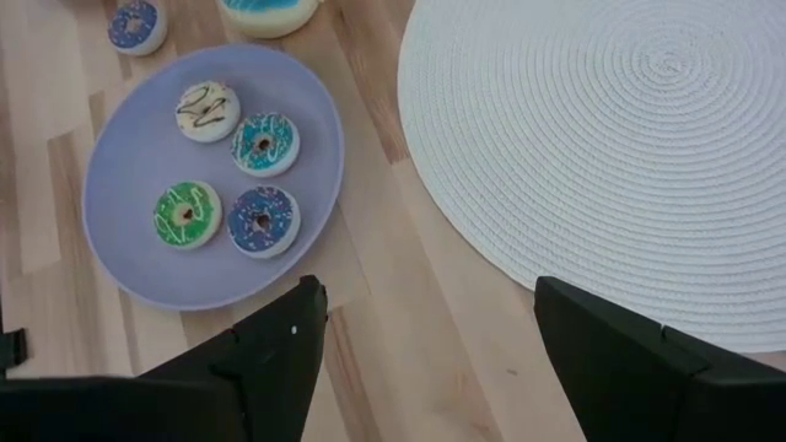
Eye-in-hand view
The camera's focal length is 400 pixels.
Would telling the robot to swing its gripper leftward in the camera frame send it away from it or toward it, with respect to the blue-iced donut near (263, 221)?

toward it

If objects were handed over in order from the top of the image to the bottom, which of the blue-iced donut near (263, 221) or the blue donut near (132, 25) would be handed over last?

the blue-iced donut

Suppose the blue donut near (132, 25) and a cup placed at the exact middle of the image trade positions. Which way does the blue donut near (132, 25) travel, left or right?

right

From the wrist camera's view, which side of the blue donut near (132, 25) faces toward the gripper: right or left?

right

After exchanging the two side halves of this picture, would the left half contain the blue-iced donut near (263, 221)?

no

